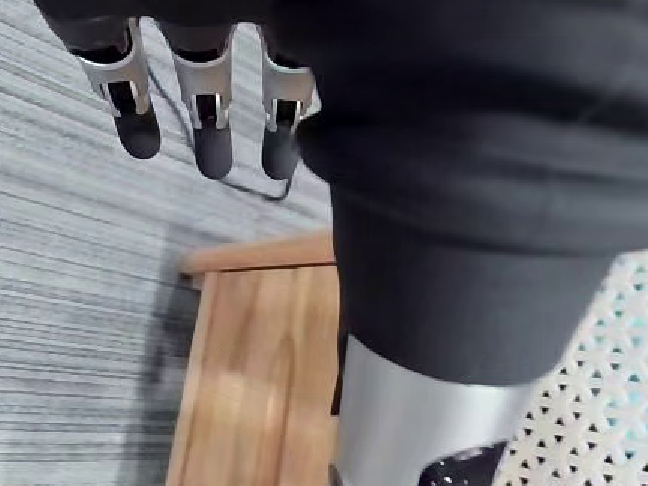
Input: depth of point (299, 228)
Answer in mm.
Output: 737 millimeters
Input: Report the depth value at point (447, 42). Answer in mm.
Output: 49 millimeters
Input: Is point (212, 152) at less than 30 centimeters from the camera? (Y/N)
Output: Y
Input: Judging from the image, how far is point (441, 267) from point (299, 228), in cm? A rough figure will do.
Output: 67 centimeters
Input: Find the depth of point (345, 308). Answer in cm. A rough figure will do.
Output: 9 centimeters
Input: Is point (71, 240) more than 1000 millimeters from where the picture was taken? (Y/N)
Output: N
